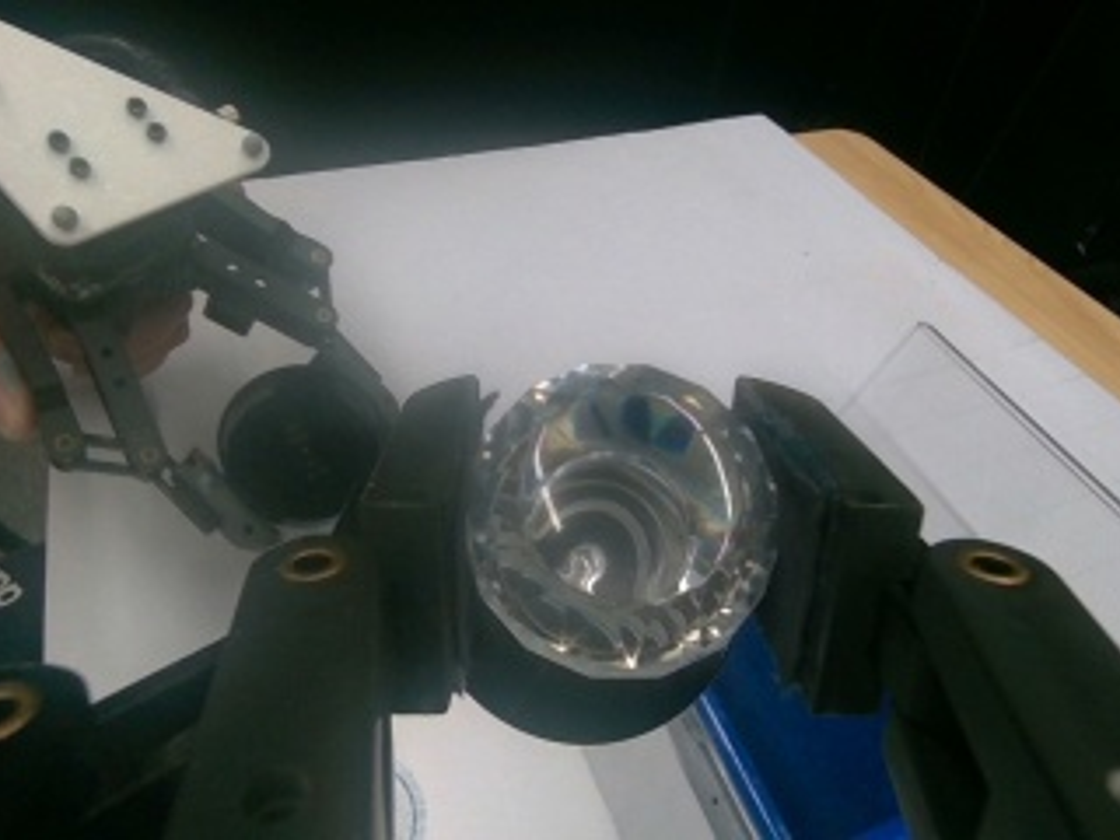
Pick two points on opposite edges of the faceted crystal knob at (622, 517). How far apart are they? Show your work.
True size ≈ 3.4 cm
Edges: (613, 678), (631, 370)
Apparent size = √((631 − 613)² + (678 − 370)²) = 309 px
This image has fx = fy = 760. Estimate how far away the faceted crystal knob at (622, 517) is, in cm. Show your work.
Distance from the camera = focal length × true size / apparent size = 760 × 3.4 / 309 = 8.4 cm
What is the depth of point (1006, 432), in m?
0.249
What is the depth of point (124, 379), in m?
0.228
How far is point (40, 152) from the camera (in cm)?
17.9
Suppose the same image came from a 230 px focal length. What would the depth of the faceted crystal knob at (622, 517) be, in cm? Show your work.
Distance from the camera = focal length × true size / apparent size = 230 × 3.4 / 309 = 2.5 cm
